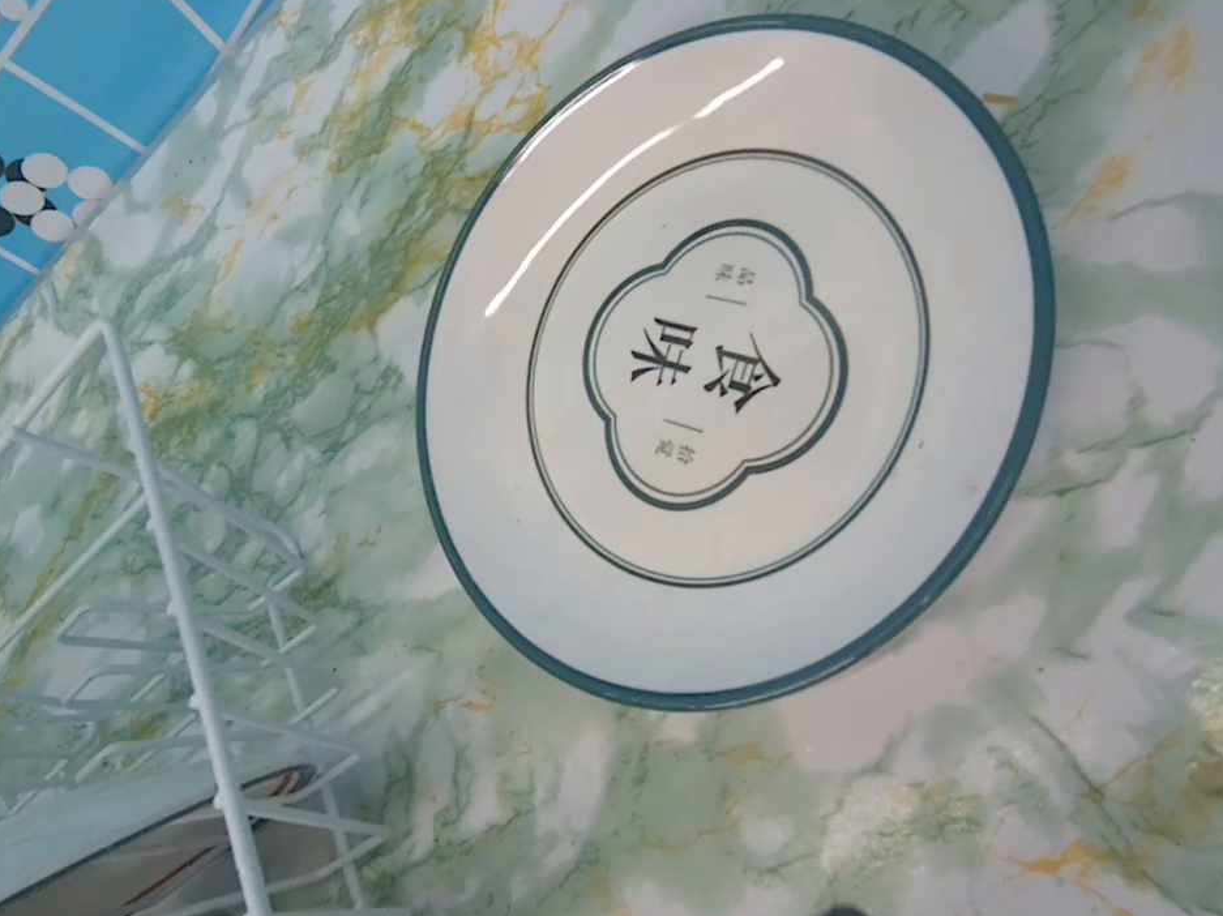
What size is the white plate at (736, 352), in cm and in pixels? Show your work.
Physical span ≈ 19.0 cm
Opposite edges: (479, 202), (991, 522)
Span in pixels = √((991 − 479)² + (522 − 202)²) = 604 px
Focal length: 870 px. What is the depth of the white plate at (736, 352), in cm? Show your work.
Distance = focal length × physical span / span in pixels = 870 × 19.0 / 604 = 27.4 cm
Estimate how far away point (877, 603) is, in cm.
22.4
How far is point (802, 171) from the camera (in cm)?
27.1
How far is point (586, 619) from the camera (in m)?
0.271
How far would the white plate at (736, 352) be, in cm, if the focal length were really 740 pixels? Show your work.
Distance = focal length × physical span / span in pixels = 740 × 19.0 / 604 = 23.3 cm
